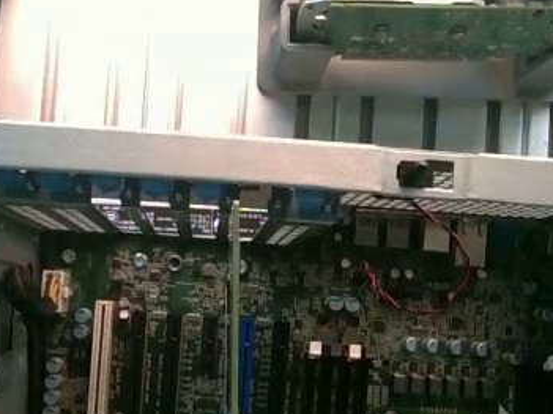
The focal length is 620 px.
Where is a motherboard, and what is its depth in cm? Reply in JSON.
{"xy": [382, 340], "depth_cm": 36.2}
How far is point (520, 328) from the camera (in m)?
0.362
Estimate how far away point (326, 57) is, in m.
0.352
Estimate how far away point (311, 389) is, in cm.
35.9
